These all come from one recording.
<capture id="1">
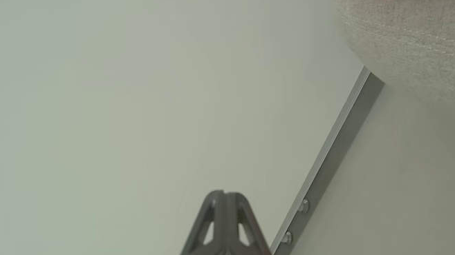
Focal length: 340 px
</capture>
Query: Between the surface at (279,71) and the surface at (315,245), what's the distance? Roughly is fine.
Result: ~43 centimetres.
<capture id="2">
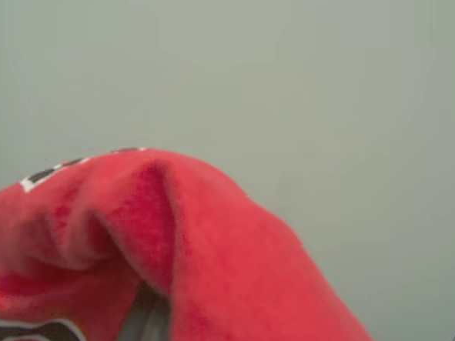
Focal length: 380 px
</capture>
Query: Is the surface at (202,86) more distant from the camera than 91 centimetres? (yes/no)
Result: No.
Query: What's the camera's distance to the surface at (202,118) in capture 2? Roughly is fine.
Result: ~59 centimetres.
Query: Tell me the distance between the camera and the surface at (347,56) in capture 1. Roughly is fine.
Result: ~69 centimetres.
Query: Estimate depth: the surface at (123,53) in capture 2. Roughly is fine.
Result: ~58 centimetres.
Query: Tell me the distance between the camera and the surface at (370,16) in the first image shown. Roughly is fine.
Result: ~30 centimetres.
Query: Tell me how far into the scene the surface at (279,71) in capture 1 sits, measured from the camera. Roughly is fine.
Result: ~68 centimetres.
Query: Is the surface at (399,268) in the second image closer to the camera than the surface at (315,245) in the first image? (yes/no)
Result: Yes.
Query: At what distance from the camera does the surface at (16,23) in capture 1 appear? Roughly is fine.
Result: ~55 centimetres.
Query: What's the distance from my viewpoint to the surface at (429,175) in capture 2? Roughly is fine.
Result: ~56 centimetres.
